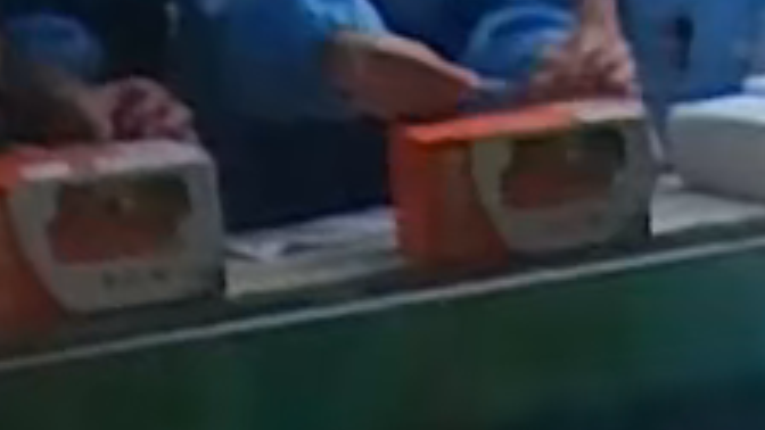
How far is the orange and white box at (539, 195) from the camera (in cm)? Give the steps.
Opposite edges: (392, 204), (657, 165)
True size ~ 20.3 cm
Size in pixels = sqrt((657 - 392)**2 + (204 - 165)**2) = 268 px
Focal length ~ 1980 px
Depth = focal length * true size / size in pixels = 1980 * 20.3 / 268 = 150.0 cm
